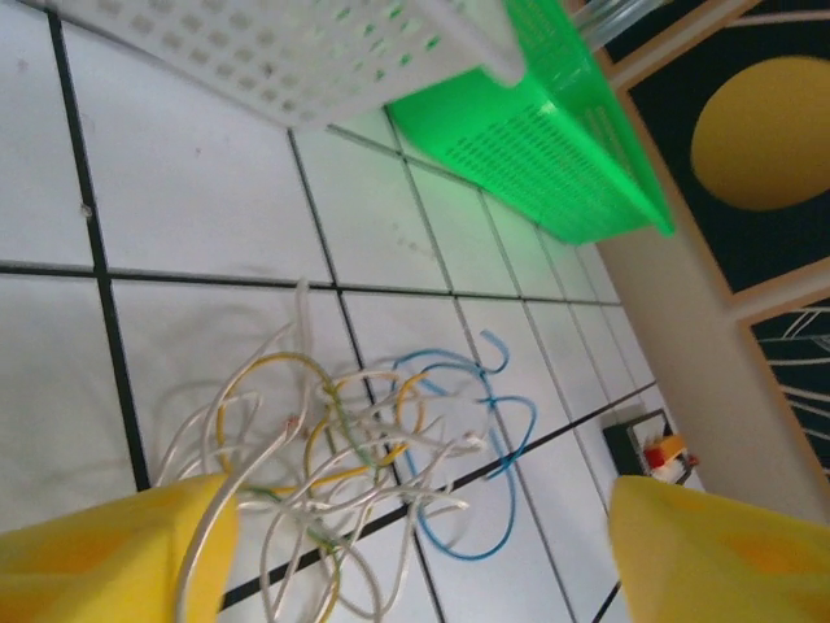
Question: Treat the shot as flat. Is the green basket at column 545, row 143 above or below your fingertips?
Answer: Above.

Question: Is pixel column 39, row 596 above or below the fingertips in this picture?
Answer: Below.

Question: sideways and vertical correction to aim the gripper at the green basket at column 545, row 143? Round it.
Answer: Right by 9 cm / up by 2 cm.

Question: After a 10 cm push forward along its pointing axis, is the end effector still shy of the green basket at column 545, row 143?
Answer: Yep.

